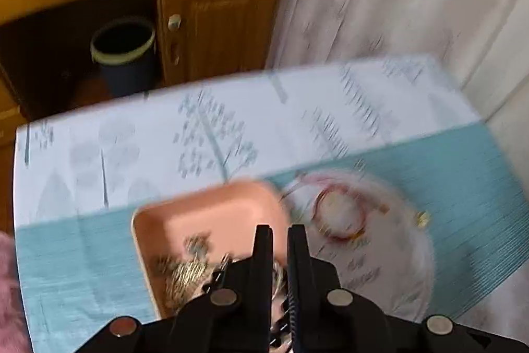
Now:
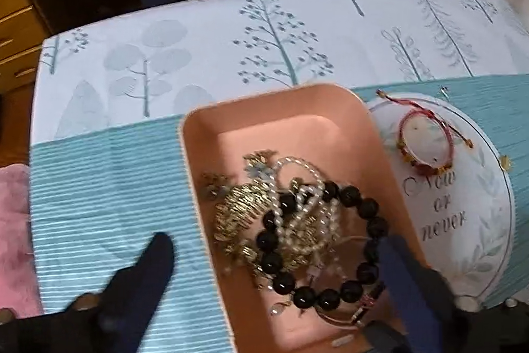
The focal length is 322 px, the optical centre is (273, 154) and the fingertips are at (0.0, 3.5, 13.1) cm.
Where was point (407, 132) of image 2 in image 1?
[322, 207]
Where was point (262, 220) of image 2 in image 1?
[200, 289]
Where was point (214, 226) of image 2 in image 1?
[164, 296]
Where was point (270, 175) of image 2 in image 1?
[206, 253]
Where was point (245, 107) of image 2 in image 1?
[182, 202]
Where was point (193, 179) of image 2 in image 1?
[144, 262]
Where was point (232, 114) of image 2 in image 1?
[173, 207]
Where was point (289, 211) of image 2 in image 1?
[220, 282]
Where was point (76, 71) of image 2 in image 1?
[47, 164]
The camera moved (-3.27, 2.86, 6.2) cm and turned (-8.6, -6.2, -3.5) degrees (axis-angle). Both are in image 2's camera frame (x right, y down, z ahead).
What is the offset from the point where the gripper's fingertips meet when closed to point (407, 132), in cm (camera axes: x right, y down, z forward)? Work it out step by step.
Match in image 1: (322, 207)
Lens distortion: too large to triangulate
Depth: about 26.9 cm
Right of the camera: about 11.9 cm
Down from the camera: about -2.0 cm
From the fingertips = (right, down, depth) - fingertips = (11.9, -2.0, 26.9) - (0.0, 3.5, 13.1) = (11.9, -5.5, 13.8) cm
Between the fingers? no
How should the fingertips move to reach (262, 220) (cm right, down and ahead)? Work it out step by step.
Match in image 1: (200, 289)
Lens distortion: too large to triangulate
Depth: about 21.7 cm
Right of the camera = (x - centre x) * depth / focal length = (262 - 273) * 21.7 / 322 = -0.7 cm
Down from the camera = (y - centre y) * depth / focal length = (220 - 154) * 21.7 / 322 = 4.4 cm
From the fingertips = (right, down, depth) - fingertips = (-0.7, 4.4, 21.7) - (0.0, 3.5, 13.1) = (-0.7, 0.9, 8.6) cm
Between the fingers? no
